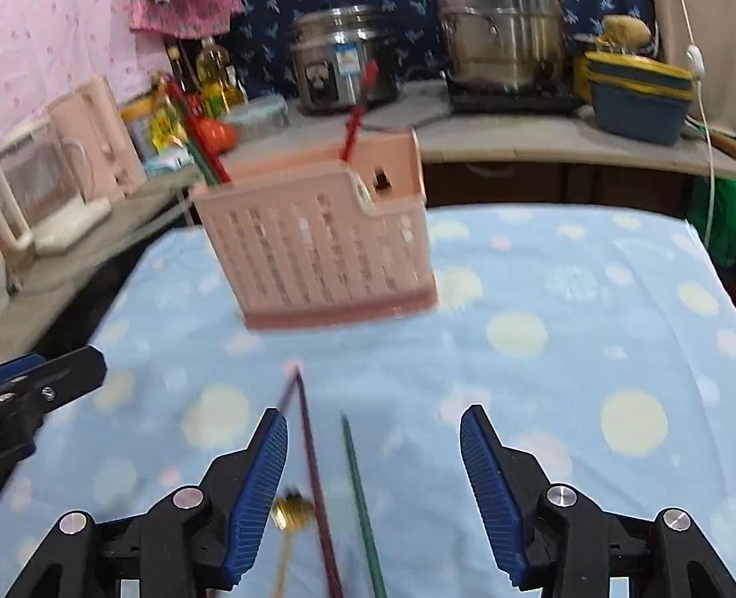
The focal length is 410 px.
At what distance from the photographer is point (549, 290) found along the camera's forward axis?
0.353 metres

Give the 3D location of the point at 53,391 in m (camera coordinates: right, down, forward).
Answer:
(-0.121, 0.034, 0.120)

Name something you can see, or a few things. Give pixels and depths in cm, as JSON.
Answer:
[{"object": "steel pot", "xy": [497, 18], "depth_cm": 60.3}, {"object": "gold spoon", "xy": [282, 567], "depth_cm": 20.3}, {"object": "rice cooker", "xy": [345, 65], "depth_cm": 80.8}, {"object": "pink slotted utensil holder", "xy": [319, 250], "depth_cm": 32.5}, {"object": "blue basin", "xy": [636, 98], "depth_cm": 52.4}, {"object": "green chopstick", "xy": [371, 548], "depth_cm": 20.6}]

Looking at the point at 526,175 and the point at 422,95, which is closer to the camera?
the point at 526,175

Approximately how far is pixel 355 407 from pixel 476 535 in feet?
0.424

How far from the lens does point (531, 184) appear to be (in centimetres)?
71.6

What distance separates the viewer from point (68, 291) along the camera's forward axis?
1.420ft

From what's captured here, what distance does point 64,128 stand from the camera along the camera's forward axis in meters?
0.539

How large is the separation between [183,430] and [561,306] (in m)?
0.340

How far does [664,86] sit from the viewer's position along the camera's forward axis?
480mm

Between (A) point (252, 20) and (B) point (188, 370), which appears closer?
(B) point (188, 370)

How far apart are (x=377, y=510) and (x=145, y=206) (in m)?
0.591

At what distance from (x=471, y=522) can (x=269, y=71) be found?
1.328 meters

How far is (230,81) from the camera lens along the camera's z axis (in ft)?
3.130

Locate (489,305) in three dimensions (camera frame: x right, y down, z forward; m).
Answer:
(0.107, 0.006, 0.351)

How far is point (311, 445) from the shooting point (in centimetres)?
27.3

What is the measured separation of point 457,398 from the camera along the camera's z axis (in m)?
0.282

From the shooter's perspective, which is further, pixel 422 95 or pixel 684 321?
pixel 422 95
